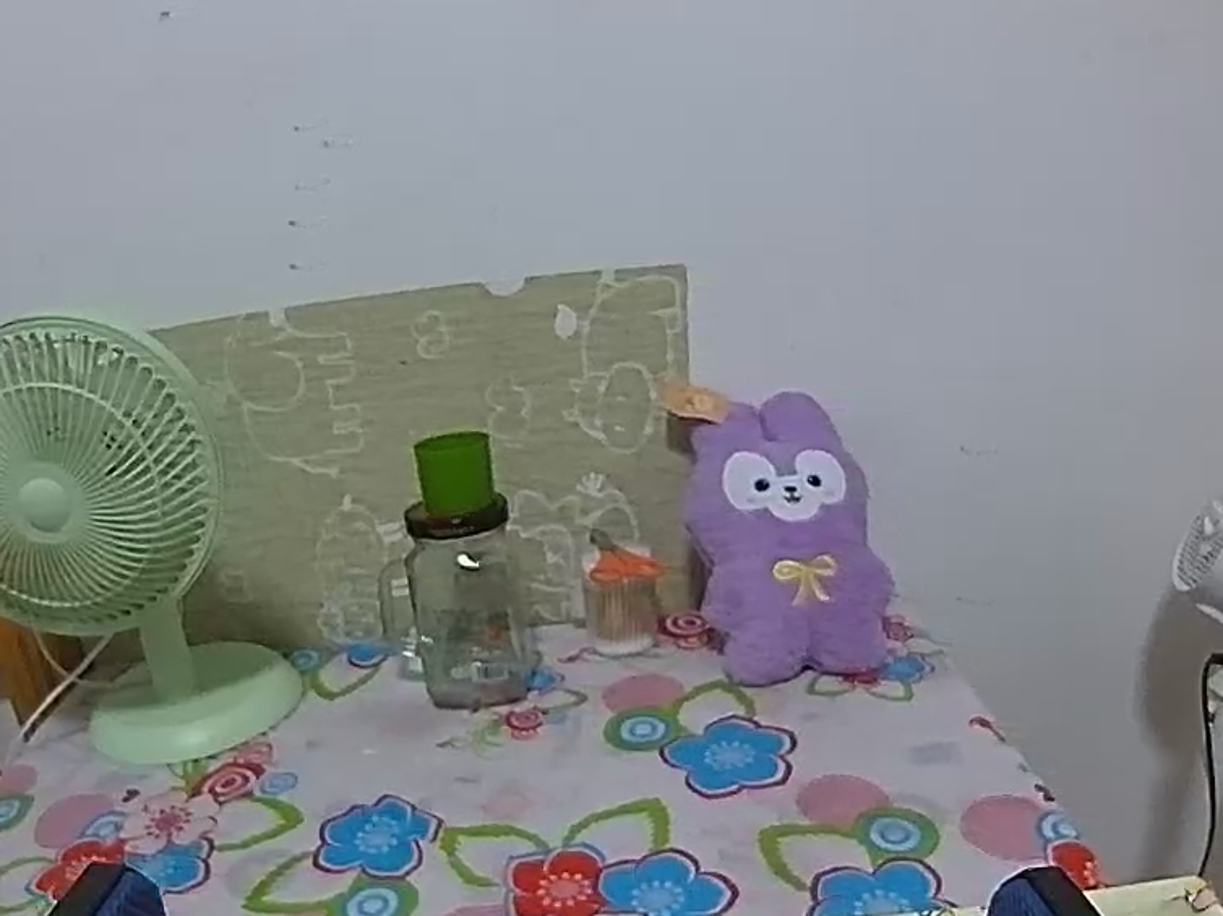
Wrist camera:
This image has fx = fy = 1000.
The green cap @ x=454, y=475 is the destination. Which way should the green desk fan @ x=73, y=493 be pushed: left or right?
right

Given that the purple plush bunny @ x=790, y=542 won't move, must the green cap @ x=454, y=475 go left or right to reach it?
right

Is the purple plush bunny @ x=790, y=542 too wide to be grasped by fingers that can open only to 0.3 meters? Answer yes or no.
no

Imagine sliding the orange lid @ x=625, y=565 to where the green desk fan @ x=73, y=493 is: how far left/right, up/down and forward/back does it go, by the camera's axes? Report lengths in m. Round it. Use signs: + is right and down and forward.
-0.34, -0.04, -0.18

